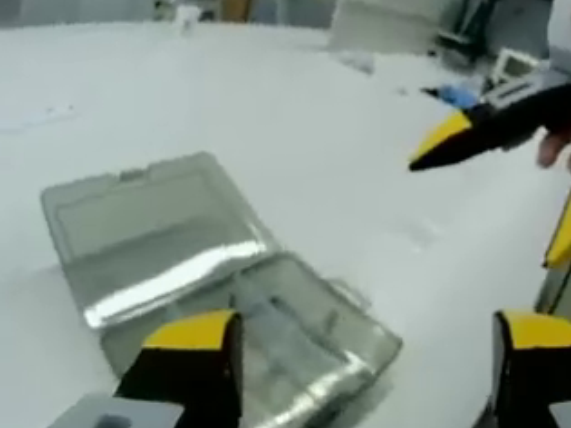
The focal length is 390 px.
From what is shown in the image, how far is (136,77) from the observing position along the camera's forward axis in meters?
0.656

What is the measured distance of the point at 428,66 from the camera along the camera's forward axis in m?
1.428

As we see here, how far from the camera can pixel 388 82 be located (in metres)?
1.013

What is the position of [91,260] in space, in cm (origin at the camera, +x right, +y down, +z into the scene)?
(-13.8, 3.7, 24.8)

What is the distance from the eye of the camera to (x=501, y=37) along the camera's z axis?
4088 millimetres

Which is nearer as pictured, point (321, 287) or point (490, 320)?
point (321, 287)

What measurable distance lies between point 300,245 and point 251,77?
518mm

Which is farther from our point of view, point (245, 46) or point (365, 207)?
point (245, 46)

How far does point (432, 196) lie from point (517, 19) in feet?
16.430

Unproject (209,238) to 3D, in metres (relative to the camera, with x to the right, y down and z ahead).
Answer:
(-0.060, 0.020, 0.302)

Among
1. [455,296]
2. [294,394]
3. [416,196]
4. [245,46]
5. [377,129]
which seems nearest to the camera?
[294,394]

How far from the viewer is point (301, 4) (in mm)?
1431

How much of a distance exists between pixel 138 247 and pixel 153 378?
0.206 metres

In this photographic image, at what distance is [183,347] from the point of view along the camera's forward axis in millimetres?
94

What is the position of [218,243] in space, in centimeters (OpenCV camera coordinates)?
(-5.3, 2.4, 30.2)

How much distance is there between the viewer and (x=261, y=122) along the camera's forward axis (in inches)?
23.79

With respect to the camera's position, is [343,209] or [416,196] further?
[416,196]

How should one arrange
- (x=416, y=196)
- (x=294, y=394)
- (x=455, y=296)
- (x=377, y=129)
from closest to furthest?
1. (x=294, y=394)
2. (x=455, y=296)
3. (x=416, y=196)
4. (x=377, y=129)

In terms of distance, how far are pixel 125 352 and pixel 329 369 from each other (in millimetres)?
125

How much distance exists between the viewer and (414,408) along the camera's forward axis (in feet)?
0.825

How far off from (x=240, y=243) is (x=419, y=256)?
0.674 ft

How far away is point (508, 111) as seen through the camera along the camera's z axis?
0.687 feet

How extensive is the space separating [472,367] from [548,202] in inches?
17.80
